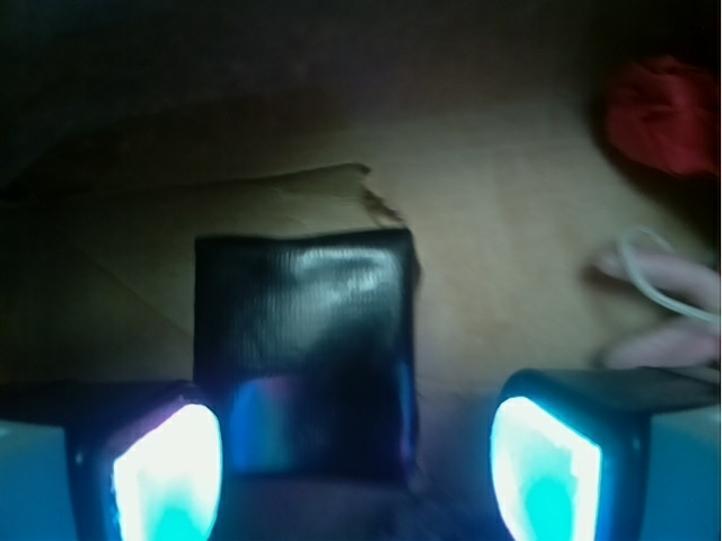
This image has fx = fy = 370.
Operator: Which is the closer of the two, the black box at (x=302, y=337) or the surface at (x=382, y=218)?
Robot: black box at (x=302, y=337)
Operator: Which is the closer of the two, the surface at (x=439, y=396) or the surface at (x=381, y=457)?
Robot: surface at (x=381, y=457)
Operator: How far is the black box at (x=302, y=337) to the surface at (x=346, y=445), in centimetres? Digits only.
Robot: 2.2
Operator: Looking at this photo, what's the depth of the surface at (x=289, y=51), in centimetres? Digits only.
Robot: 8.6
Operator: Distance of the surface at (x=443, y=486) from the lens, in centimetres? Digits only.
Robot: 8.8
